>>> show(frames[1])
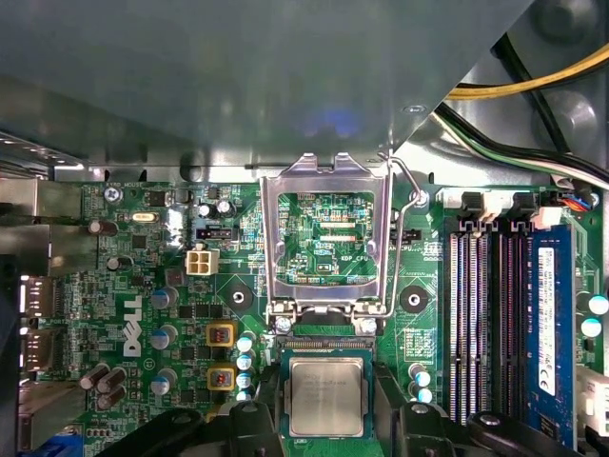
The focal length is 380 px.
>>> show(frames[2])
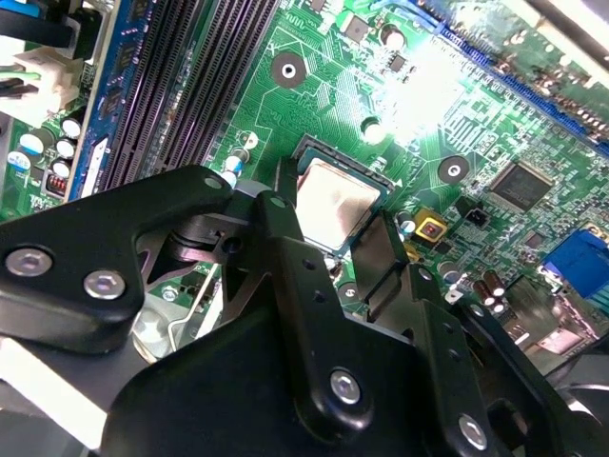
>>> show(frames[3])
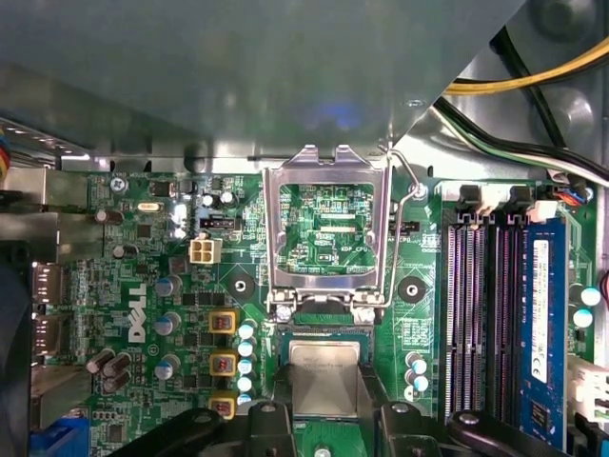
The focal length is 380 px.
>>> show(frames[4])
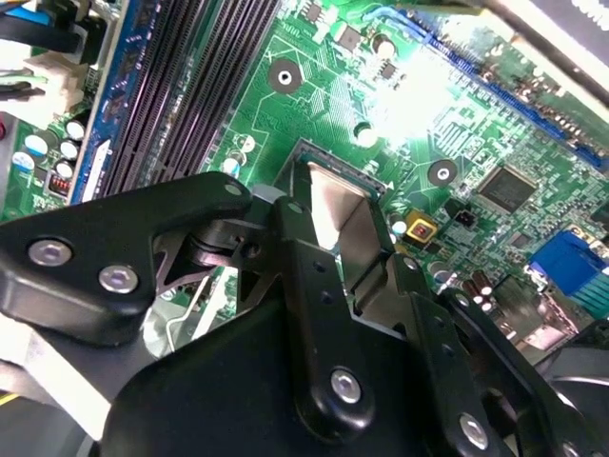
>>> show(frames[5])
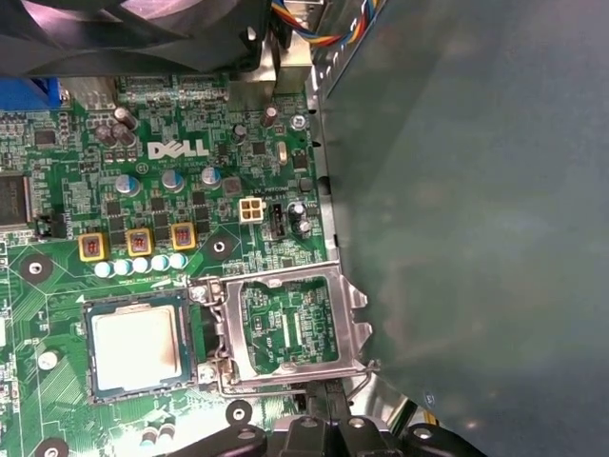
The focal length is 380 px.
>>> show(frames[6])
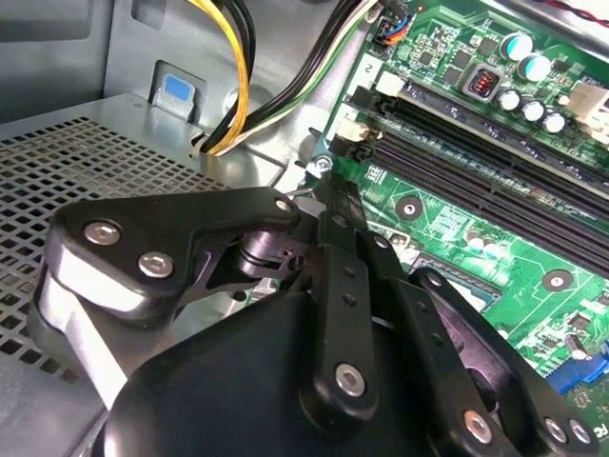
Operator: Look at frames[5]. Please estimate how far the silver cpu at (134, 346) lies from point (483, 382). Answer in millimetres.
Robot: 132
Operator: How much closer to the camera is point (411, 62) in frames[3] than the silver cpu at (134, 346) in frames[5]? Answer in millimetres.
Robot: 80
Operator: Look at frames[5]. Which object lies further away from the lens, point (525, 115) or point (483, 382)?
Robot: point (483, 382)
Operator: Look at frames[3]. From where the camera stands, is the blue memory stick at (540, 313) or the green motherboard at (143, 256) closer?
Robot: blue memory stick
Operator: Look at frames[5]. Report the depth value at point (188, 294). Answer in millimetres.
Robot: 165
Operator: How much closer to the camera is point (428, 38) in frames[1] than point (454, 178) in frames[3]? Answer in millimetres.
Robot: 110
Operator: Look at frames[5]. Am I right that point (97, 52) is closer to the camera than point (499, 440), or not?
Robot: no
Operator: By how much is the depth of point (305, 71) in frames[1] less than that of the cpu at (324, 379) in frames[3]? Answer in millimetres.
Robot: 85
